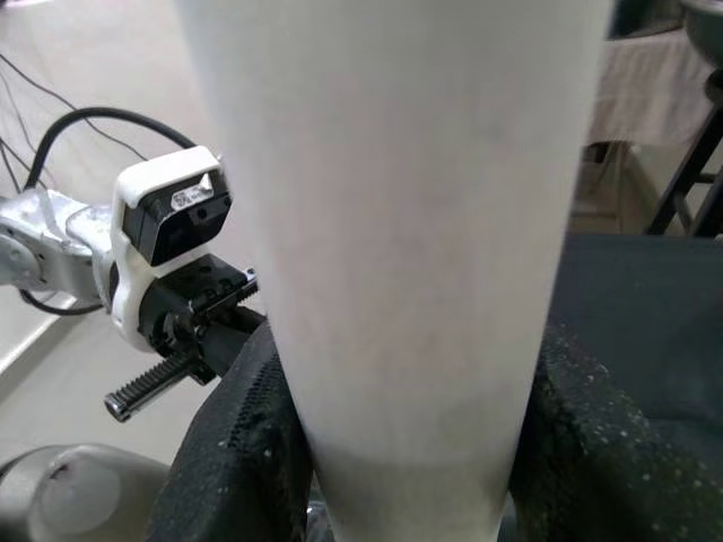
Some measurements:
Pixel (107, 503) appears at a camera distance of 32 cm.
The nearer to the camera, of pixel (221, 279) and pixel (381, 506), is pixel (381, 506).
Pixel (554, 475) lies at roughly 6 cm from the camera.
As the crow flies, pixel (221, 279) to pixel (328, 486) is 18 cm.
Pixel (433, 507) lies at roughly 7 cm from the camera.
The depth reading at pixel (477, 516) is 7 cm.
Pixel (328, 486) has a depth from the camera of 7 cm.
